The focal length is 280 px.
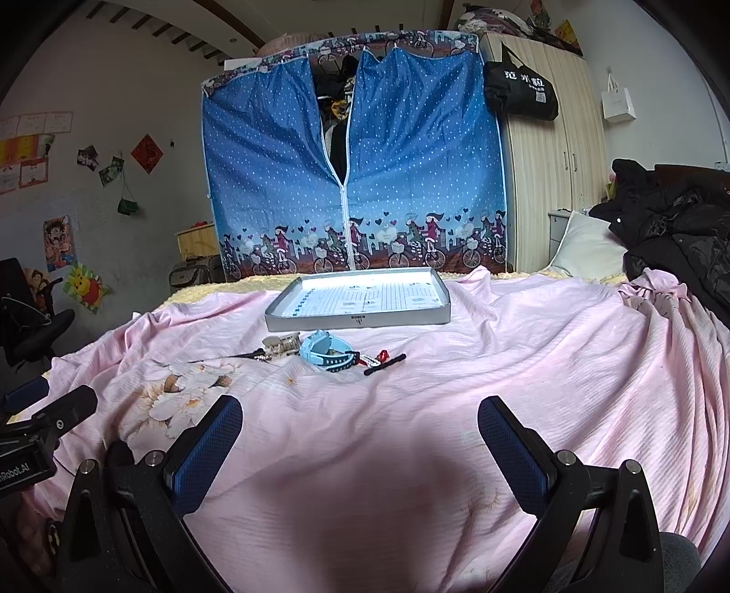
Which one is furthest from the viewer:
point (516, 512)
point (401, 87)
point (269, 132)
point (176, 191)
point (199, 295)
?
point (176, 191)

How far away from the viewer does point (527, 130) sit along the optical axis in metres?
0.981

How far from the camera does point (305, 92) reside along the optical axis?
40.88 inches

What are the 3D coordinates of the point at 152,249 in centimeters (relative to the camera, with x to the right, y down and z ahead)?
(-189.3, -61.6, 197.3)

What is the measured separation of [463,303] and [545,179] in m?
1.139

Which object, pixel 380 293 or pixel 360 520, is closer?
pixel 360 520

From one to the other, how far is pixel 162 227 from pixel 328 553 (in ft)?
9.377

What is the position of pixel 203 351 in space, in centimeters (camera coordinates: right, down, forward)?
(-26.2, 5.6, 41.2)

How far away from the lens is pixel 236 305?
60.3cm

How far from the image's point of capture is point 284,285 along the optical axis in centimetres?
76.0

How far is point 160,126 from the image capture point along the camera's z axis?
69.84 inches

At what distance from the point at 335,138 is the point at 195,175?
2.183 meters

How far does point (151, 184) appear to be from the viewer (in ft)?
6.096

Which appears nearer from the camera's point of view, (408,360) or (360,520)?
(360,520)

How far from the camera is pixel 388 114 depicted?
104.5cm

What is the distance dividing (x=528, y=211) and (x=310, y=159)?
43.44 inches

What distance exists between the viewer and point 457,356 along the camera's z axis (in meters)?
0.368
